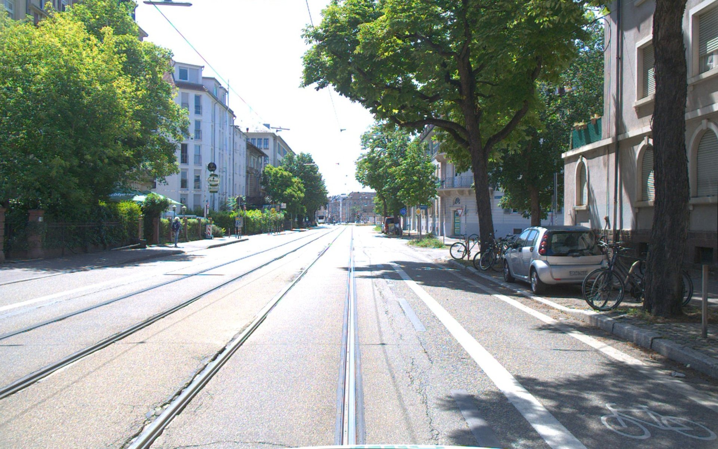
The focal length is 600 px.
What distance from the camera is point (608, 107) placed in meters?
21.3

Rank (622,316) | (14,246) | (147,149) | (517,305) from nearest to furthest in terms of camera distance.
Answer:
(622,316) → (517,305) → (14,246) → (147,149)

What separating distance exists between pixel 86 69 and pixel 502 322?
20030mm

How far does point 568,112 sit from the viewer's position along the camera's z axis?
33.4 meters

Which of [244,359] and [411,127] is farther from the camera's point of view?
[411,127]

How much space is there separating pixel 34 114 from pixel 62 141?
259 cm

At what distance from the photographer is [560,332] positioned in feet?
27.7

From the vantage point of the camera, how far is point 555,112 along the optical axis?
3550 cm

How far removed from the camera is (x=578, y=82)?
34975mm

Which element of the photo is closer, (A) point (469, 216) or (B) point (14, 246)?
(B) point (14, 246)

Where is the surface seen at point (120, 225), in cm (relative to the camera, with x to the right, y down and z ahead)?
(-1178, 22, 2909)

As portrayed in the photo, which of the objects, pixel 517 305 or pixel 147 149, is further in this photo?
pixel 147 149

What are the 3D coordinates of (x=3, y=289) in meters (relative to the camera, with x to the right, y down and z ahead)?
(-7.61, 1.37, 12.72)

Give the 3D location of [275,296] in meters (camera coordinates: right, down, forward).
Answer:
(-1.74, 1.41, 11.81)

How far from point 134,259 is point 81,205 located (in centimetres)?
325

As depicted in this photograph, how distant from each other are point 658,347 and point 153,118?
2429 centimetres

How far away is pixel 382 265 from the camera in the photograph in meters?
19.8

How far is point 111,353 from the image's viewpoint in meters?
6.59

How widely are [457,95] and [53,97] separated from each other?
1499 centimetres

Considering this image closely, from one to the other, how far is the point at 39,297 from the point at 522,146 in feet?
87.7

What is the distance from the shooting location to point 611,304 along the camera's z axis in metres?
10.2

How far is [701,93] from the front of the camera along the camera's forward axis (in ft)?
51.3

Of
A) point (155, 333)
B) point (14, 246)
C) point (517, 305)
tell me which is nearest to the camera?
point (155, 333)
